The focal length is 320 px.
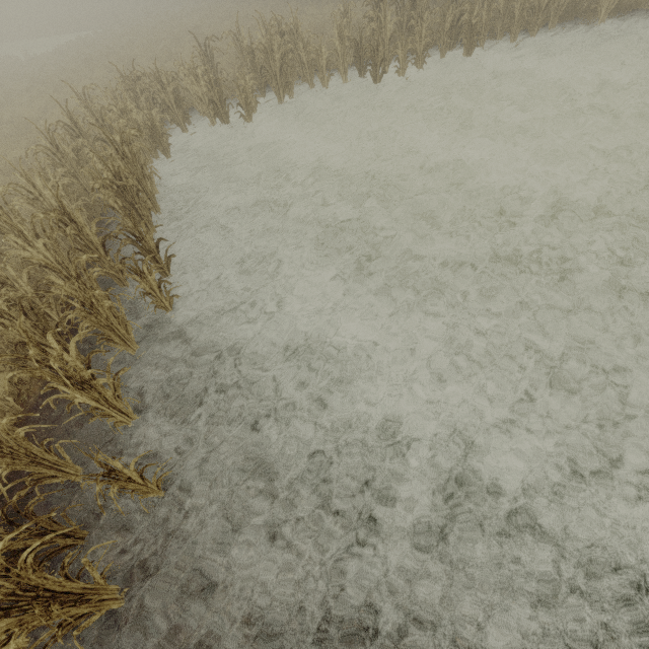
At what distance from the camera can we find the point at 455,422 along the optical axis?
388 cm

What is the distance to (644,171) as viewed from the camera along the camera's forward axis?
625cm

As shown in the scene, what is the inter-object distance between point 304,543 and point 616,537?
2946 mm

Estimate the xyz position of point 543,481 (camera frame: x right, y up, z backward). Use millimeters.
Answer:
(2274, -1630, -3377)

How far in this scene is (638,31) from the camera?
9.41m

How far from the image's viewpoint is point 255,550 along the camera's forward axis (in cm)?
336

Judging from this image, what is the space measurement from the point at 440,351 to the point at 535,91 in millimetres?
8899

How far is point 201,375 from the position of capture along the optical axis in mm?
4801

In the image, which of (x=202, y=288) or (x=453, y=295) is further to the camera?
(x=202, y=288)

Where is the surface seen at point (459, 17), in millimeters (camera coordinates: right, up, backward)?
(4260, 9653, -10211)

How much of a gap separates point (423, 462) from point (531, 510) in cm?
108

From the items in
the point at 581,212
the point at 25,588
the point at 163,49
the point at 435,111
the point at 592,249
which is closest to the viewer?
the point at 25,588

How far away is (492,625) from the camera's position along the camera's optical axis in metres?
2.78

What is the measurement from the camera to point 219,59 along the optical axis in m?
13.6

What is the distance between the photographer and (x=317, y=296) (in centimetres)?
546

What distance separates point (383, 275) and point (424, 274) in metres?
0.67

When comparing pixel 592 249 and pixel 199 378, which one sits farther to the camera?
pixel 592 249

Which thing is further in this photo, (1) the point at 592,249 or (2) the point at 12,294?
(1) the point at 592,249

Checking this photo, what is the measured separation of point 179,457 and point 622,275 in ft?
22.2

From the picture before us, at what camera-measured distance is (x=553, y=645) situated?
266 centimetres

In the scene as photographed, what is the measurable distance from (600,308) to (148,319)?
23.1ft

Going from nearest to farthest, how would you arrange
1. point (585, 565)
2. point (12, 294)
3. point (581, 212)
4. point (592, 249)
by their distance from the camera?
1. point (585, 565)
2. point (12, 294)
3. point (592, 249)
4. point (581, 212)

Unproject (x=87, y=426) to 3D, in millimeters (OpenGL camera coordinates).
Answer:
(-3309, -1424, -4535)
